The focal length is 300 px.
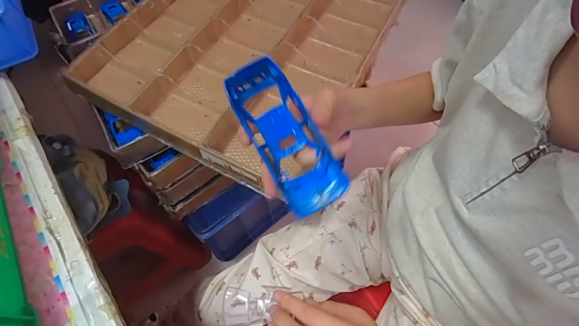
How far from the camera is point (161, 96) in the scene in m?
0.525

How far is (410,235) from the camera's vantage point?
1.457ft

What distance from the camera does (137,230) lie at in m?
0.734

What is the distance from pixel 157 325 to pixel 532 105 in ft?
3.445

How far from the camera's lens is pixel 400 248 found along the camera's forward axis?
44.9cm

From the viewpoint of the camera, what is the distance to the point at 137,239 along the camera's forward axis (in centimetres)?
73.9

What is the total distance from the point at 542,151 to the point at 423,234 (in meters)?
0.206

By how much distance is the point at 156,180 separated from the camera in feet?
1.822

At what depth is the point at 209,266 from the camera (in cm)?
104.4

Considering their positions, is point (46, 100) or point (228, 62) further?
point (46, 100)

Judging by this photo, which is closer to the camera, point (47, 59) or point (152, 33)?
point (152, 33)

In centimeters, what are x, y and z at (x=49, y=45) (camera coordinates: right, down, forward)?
(-105.2, -51.5, 132.2)

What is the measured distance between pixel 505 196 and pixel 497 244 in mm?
46

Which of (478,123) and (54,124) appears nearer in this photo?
(478,123)

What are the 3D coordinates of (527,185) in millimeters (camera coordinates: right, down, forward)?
(195, 18, 247)

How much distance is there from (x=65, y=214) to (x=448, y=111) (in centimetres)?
48.4

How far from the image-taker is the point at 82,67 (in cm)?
54.1

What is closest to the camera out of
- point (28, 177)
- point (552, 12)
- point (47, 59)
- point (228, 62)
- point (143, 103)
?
point (552, 12)

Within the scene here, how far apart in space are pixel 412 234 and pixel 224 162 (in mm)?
294

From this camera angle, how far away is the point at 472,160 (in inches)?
11.78

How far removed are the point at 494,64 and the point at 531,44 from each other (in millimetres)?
37

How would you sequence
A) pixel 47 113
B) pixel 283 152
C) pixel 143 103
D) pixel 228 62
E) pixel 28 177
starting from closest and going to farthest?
1. pixel 283 152
2. pixel 28 177
3. pixel 143 103
4. pixel 228 62
5. pixel 47 113

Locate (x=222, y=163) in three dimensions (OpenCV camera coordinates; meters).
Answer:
(-0.099, 0.000, 0.446)
